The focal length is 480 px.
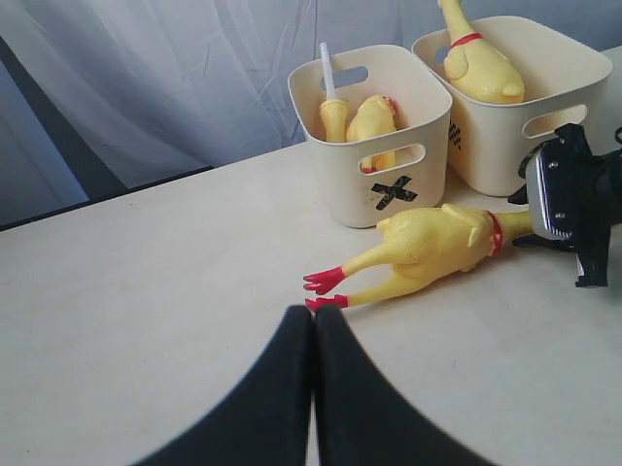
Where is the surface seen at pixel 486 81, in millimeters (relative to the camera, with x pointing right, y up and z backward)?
(229, 169, -626)

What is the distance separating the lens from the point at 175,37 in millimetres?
820

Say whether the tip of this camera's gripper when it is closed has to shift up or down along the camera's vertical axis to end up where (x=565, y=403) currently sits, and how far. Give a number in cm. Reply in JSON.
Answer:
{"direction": "down", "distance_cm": 13.7}

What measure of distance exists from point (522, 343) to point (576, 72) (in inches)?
14.57

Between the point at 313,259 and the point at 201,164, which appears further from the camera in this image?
the point at 201,164

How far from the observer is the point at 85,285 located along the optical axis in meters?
0.650

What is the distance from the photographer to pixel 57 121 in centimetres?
100.0

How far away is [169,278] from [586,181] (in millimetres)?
487

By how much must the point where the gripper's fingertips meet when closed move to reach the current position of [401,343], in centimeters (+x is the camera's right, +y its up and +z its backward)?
(9.3, -10.5, -37.6)

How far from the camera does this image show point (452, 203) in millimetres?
640

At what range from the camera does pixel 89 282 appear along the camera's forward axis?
2.142 ft

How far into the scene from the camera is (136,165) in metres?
1.094

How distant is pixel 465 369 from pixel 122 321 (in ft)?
1.306

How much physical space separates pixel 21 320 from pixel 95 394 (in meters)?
0.184

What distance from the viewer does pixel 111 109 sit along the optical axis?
3.178 ft

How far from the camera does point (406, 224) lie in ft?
1.656

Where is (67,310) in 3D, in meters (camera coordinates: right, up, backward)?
(-0.312, -0.128, -0.622)

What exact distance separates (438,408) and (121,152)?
2.870ft

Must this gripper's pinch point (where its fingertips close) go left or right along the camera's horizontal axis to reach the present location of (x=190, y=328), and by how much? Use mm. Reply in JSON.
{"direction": "left", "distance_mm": 140}

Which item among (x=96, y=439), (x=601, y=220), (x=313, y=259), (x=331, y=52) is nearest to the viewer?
(x=601, y=220)

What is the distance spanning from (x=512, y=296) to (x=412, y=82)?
1.077 ft

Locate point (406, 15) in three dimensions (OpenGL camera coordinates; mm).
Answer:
(174, 352, -864)

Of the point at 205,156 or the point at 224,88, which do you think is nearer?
the point at 224,88

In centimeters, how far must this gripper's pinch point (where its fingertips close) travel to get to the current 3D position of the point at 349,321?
42.0

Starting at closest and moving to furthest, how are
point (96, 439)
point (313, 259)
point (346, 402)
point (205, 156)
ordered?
1. point (346, 402)
2. point (96, 439)
3. point (313, 259)
4. point (205, 156)

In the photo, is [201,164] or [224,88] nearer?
[224,88]

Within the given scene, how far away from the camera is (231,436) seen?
0.064m
